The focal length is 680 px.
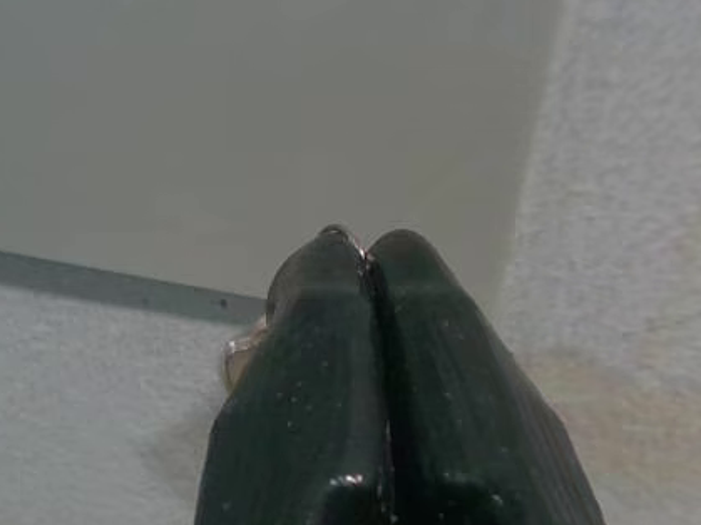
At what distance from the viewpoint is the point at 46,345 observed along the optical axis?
20.8 cm

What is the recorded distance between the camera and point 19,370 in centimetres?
21.4

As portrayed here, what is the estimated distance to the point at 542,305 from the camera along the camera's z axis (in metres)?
0.168

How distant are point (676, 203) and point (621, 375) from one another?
4.5cm

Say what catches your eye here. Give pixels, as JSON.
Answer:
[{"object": "thin silver metal key ring", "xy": [241, 358]}]

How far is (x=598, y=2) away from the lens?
0.462 feet

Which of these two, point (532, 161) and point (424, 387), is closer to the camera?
point (424, 387)

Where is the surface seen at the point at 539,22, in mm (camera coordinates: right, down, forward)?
(40, -51, 143)

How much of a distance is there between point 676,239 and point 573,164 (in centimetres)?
3.0

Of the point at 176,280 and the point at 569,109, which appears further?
the point at 176,280

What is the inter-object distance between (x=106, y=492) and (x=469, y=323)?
0.637ft

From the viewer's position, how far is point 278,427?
0.199 ft

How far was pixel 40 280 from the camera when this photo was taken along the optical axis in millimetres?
198

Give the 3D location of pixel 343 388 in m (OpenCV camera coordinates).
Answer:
(-0.001, 0.012, 0.064)

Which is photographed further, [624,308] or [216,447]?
[624,308]

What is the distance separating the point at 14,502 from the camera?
0.237 metres

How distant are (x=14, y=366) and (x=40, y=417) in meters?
0.019

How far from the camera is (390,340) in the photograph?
73 mm
